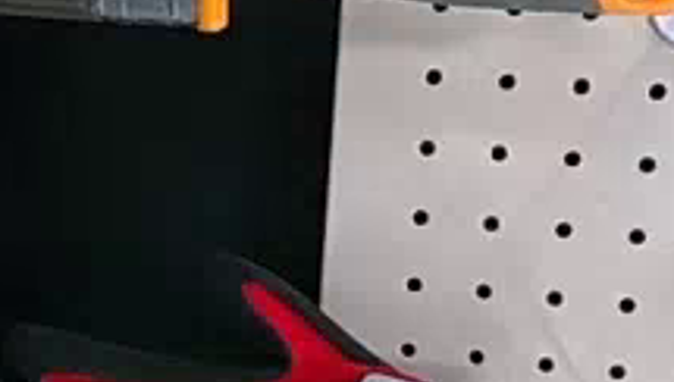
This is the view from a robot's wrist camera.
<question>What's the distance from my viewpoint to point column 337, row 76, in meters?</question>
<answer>I'd estimate 0.359 m.</answer>
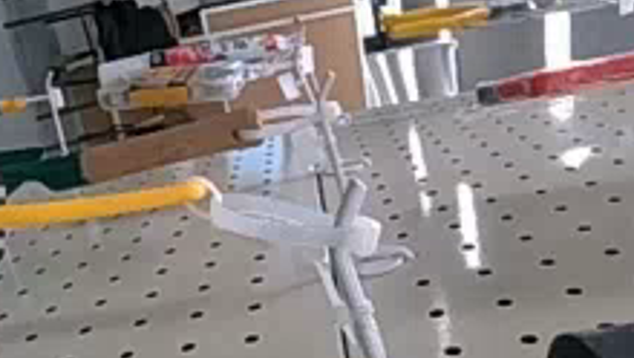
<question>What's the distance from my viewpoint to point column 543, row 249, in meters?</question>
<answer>I'd estimate 0.314 m.</answer>
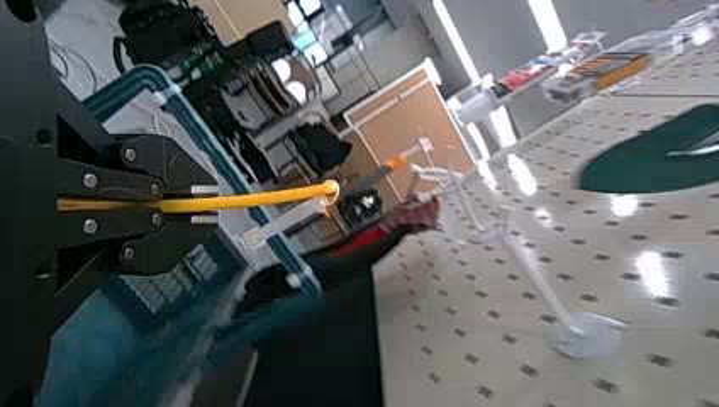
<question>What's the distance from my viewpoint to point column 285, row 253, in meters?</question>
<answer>I'd estimate 0.269 m.</answer>
